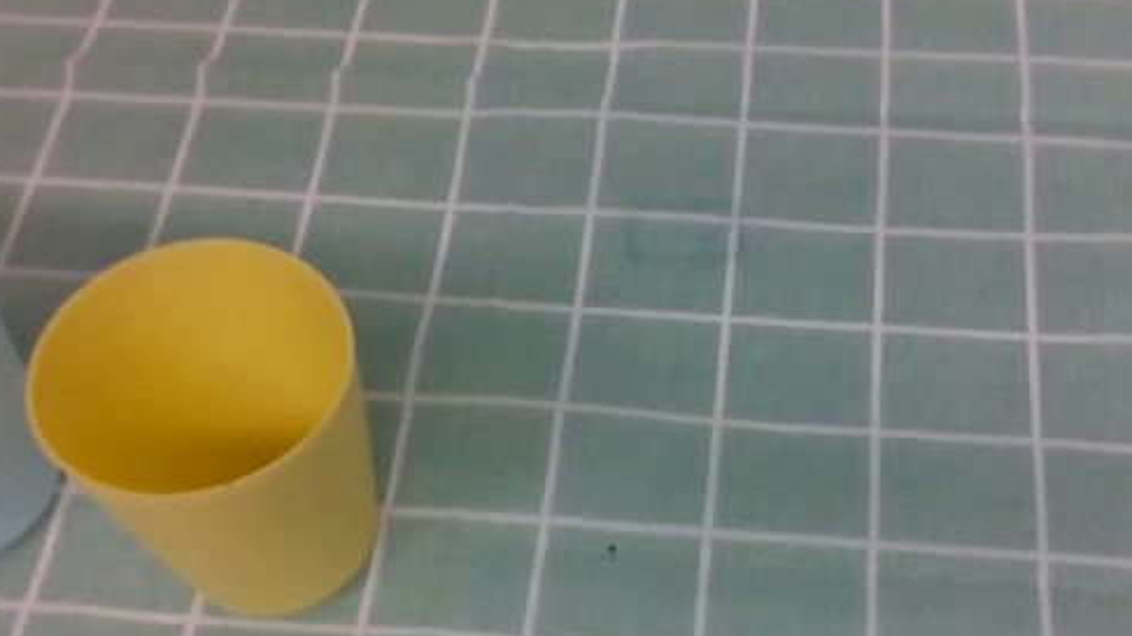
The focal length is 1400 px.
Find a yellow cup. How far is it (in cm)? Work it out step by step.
Pixel: (194, 385)
Edges: (94, 280), (372, 542)
Span in pixels = √((372 - 94)² + (542 - 280)²) = 382 px
Physical span ≈ 10.0 cm
Depth = focal length × physical span / span in pixels = 1400 × 10.0 / 382 = 36.6 cm
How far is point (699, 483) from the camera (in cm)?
42.1
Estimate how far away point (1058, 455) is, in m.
0.424
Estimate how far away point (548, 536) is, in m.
0.413
